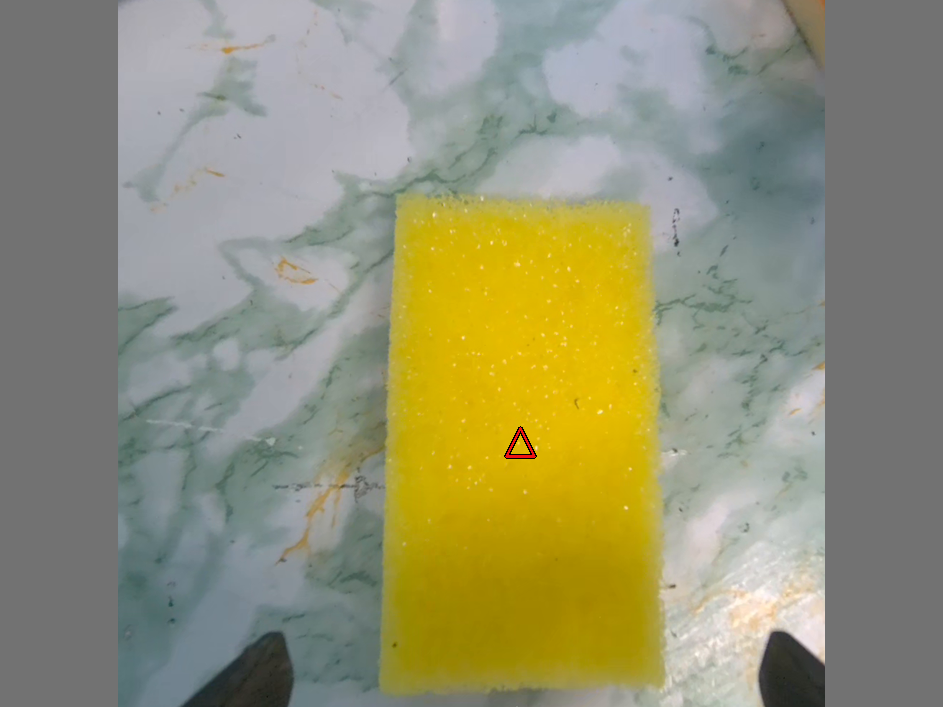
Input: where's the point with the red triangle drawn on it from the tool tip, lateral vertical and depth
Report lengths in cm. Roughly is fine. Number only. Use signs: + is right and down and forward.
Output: [0, -2, 4]
